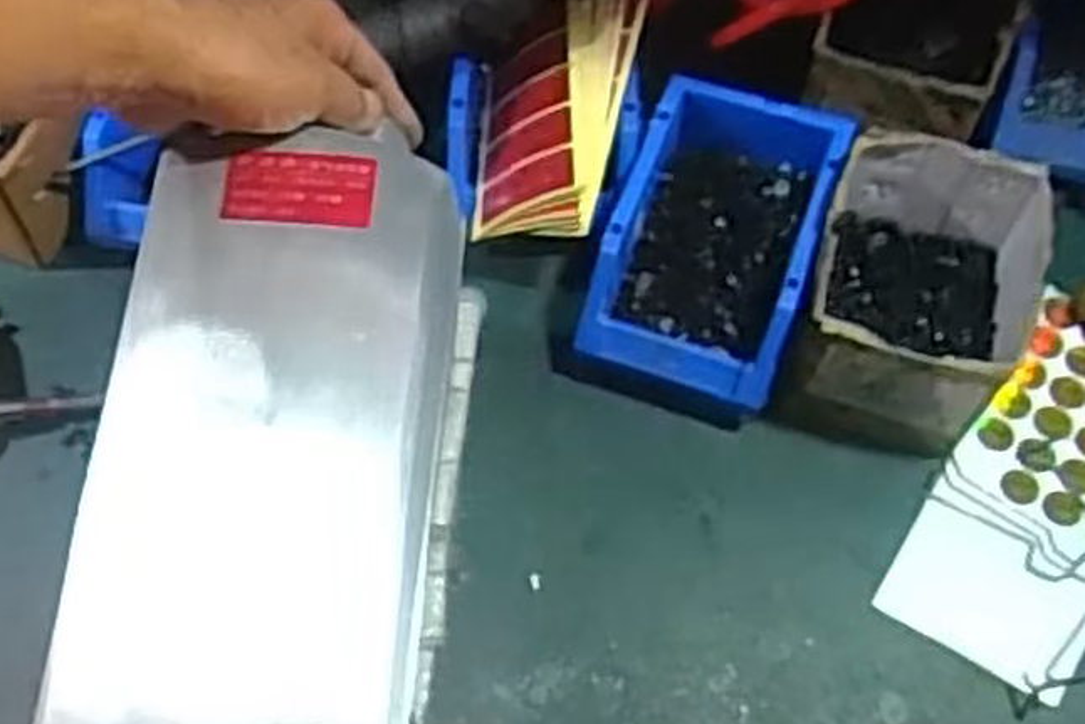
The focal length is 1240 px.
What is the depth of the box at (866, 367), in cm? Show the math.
Endpoints: (966, 144), (872, 446)
Real size ≈ 18.2 cm
Apparent size = sqrt((966 - 872)^2 + (446 - 144)^2) = 316 px
Depth = focal length * real size / apparent size = 1240 * 18.2 / 316 = 71.4 cm
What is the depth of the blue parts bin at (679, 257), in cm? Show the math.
Endpoints: (761, 96), (658, 402)
Real size ≈ 19.4 cm
Apparent size = sqrt((761 - 658)^2 + (402 - 96)^2) = 323 px
Depth = focal length * real size / apparent size = 1240 * 19.4 / 323 = 74.5 cm
